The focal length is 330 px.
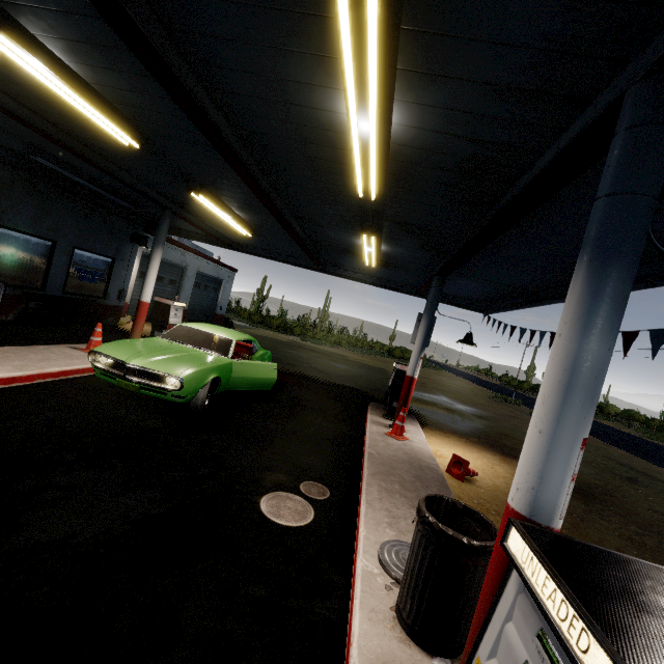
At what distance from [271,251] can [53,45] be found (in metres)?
9.06

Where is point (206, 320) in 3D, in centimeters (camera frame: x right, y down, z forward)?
(-841, -80, 2233)

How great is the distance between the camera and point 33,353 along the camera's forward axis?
6.61 m

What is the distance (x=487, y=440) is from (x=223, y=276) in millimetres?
18743

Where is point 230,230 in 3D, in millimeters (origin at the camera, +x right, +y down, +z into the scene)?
(-3211, -3211, 10539)

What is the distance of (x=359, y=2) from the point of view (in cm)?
193

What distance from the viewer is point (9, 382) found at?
5328 millimetres

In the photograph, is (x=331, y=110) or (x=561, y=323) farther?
(x=331, y=110)

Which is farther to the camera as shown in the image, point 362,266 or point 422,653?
point 362,266

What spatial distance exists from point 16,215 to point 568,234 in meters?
12.5

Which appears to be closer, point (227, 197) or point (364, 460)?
point (364, 460)

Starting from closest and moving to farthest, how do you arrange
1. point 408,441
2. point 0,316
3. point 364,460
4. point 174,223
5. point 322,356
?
point 364,460, point 408,441, point 0,316, point 174,223, point 322,356

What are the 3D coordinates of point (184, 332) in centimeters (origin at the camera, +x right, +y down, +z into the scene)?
(-336, 1, 754)

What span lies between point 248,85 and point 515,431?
46.6 ft

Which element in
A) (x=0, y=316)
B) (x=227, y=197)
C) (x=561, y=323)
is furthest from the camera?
(x=0, y=316)

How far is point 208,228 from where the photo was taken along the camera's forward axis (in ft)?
35.0

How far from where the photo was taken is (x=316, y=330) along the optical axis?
6856cm

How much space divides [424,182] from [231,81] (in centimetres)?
234

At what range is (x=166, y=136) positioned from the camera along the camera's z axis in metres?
4.77

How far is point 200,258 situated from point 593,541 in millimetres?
19840

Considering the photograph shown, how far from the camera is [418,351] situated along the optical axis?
805cm

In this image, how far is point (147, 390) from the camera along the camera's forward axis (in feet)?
18.6

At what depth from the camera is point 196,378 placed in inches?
229
